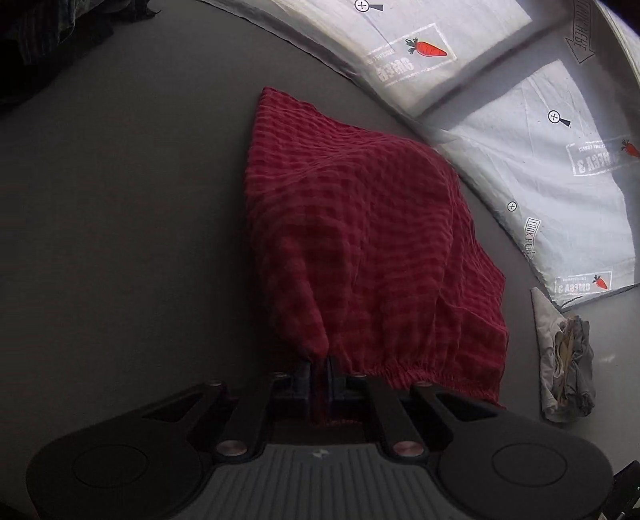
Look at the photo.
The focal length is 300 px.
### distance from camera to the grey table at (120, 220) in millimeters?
195mm.

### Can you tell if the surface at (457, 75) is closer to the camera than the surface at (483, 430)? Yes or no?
No.

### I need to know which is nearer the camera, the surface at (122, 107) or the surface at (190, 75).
The surface at (122, 107).

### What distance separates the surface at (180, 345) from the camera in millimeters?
197mm.

